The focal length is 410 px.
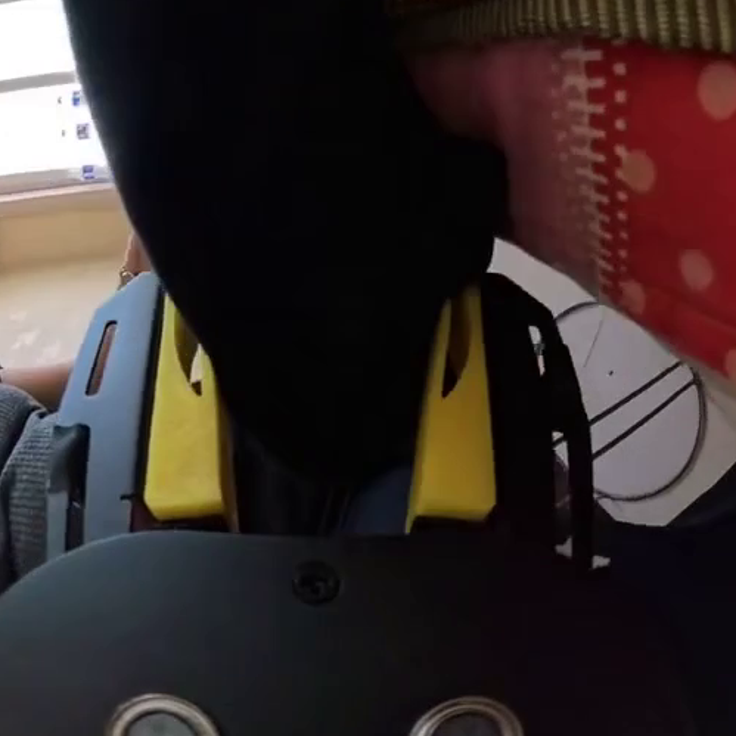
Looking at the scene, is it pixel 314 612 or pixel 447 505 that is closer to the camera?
pixel 314 612

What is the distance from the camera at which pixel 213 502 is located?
65 mm

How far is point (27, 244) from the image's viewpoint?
1251 millimetres

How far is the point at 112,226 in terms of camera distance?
1372mm

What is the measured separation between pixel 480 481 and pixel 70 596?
66 mm

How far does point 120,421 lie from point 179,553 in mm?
33

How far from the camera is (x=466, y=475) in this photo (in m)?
0.07

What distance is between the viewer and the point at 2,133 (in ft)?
3.42

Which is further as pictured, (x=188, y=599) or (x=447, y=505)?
(x=447, y=505)

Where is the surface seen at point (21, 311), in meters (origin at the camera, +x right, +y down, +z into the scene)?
(-1.175, -0.125, 1.098)

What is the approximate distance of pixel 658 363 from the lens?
2.007 feet

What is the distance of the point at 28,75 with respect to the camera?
96.0cm

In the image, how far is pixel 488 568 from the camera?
5.5 cm

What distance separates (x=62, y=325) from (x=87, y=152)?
0.72 m

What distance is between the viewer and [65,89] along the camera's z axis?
1045 mm

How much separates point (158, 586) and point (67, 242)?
1801 mm

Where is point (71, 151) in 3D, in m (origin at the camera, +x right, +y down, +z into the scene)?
(-1.155, -0.788, 1.184)

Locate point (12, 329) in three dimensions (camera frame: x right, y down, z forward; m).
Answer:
(-1.130, -0.057, 1.024)

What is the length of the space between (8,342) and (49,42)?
1.16 meters
